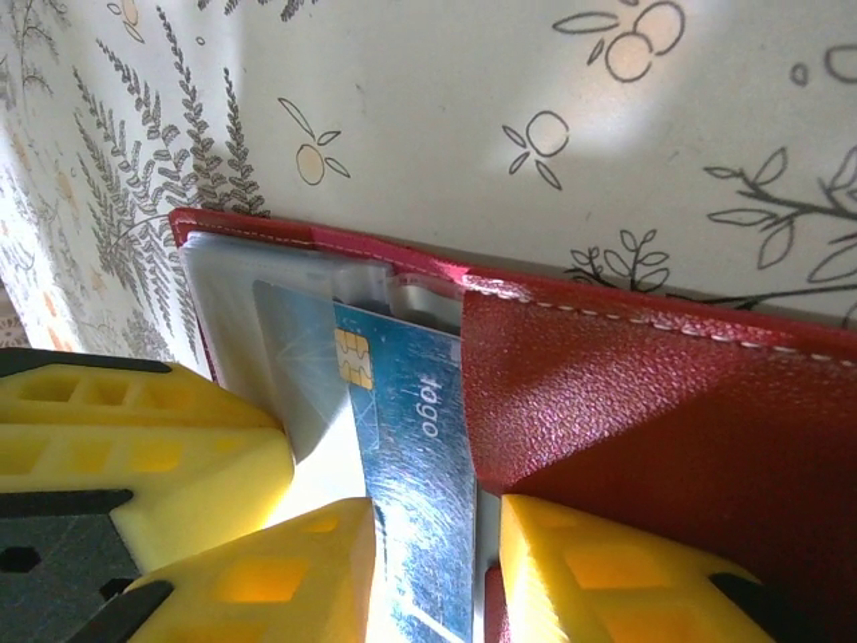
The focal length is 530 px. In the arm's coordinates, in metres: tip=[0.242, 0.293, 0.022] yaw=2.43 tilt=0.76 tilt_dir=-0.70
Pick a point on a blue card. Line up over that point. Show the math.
Blue card: pixel (409, 456)
Going straight down, the gripper lands at: (457, 504)
Gap right in the image: about -0.011 m
Gap up in the image: about 0.006 m
Image right, in the arm's axes = (cos(yaw), sin(yaw)) = (cos(2.43), sin(2.43)) = (-0.757, 0.653)
Image up, in the arm's axes = (-sin(yaw), cos(yaw)) = (-0.653, -0.757)
Move = gap right * image right + gap up * image up = -0.011 * (-0.757, 0.653) + 0.006 * (-0.653, -0.757) = (0.004, -0.012) m
Goal = tip + move = (0.242, 0.293) + (0.004, -0.012) = (0.246, 0.281) m
Length of the move = sqrt(0.004^2 + (-0.012)^2) = 0.013 m
Lined up before the move (within 0.02 m)? 0.013 < 0.02, so yes
